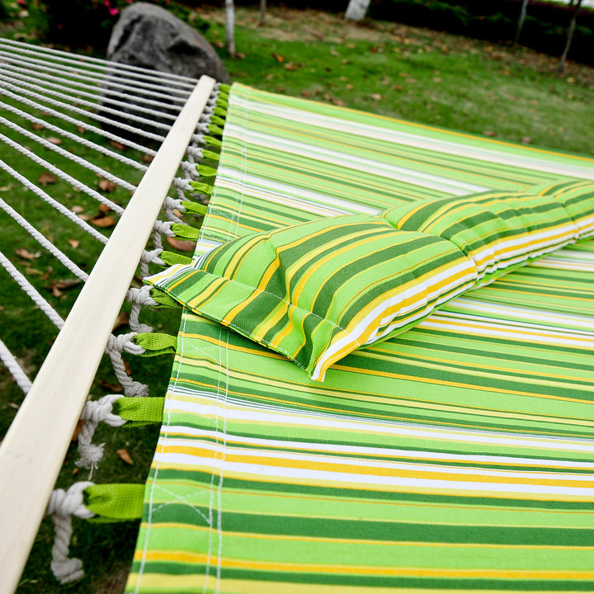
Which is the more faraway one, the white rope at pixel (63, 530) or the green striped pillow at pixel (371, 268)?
the green striped pillow
